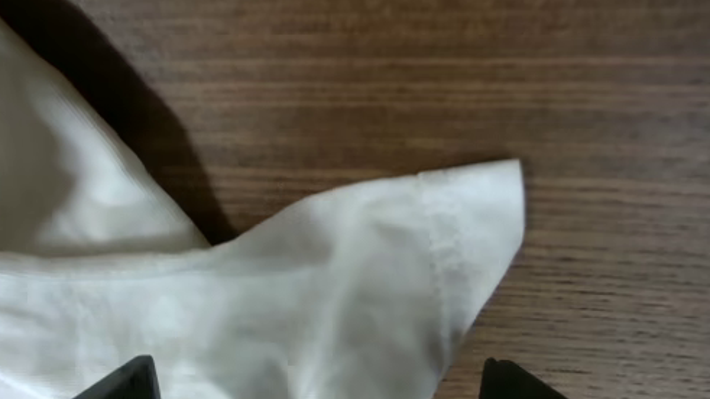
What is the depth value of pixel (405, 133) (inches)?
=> 4.2
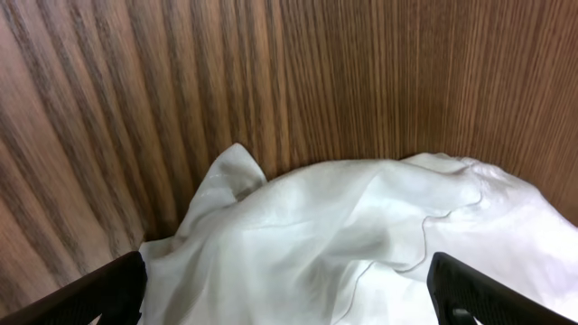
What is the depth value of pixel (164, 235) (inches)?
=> 4.3
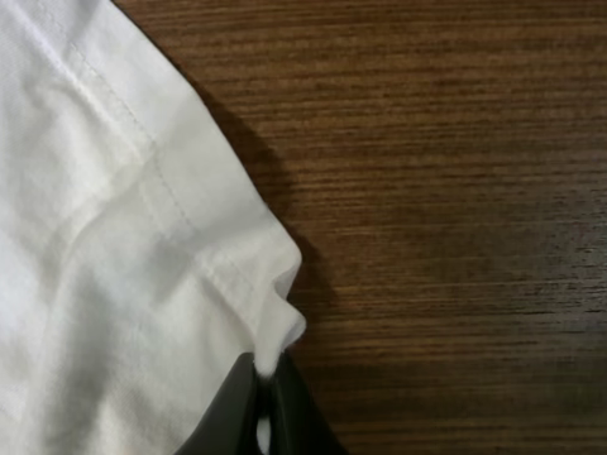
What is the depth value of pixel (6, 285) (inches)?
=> 3.9
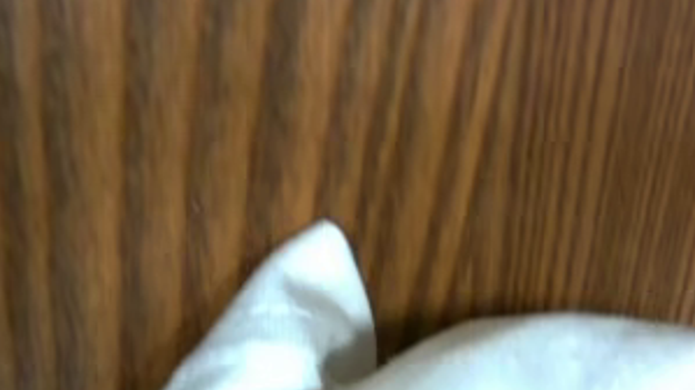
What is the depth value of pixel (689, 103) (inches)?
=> 4.1
